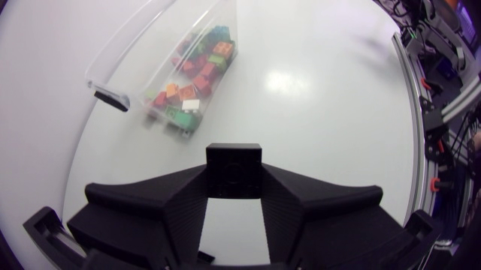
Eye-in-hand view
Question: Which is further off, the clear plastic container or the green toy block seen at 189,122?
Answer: The green toy block.

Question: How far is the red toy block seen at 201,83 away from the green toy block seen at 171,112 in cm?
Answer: ~7.4 centimeters.

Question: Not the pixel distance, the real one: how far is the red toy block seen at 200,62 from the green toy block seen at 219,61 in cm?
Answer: ~7.9 centimeters.

